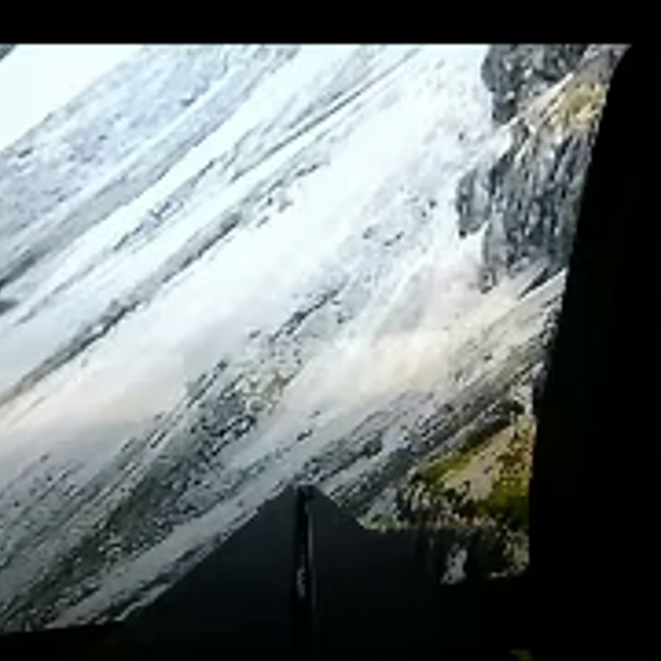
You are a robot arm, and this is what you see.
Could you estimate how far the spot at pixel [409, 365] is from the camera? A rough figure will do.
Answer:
about 32 centimeters
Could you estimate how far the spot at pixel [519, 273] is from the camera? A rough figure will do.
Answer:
about 32 centimeters
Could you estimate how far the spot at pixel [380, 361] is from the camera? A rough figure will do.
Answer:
about 32 centimeters
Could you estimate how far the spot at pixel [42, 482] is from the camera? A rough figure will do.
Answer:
about 32 centimeters
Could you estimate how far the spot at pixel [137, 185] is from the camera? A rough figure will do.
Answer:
about 29 centimeters
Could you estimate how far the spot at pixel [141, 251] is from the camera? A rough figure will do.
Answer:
about 29 centimeters
